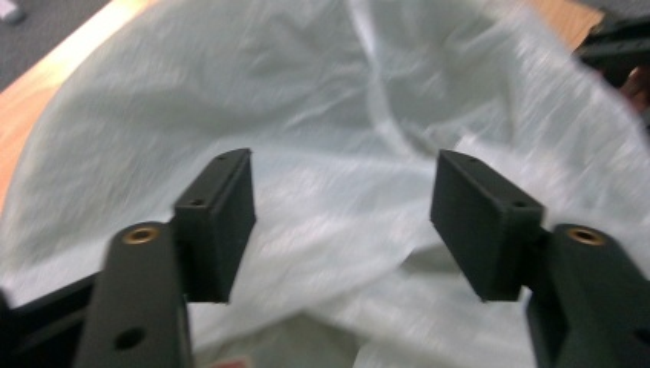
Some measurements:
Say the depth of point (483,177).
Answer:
~9.0cm
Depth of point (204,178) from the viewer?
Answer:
~8.7cm
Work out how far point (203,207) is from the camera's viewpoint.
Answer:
~7.4cm
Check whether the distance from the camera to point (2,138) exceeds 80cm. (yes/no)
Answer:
no
